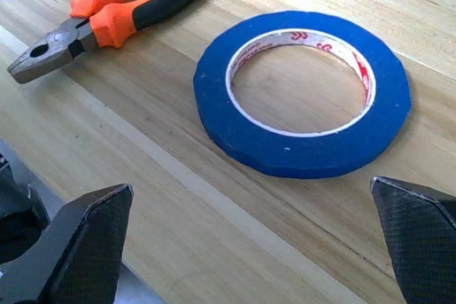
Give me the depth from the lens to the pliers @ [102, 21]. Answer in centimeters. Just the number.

22.1

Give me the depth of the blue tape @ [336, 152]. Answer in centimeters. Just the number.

17.5

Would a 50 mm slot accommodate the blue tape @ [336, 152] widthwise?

nope

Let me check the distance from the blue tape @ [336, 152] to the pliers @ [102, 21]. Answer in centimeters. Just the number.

16.6

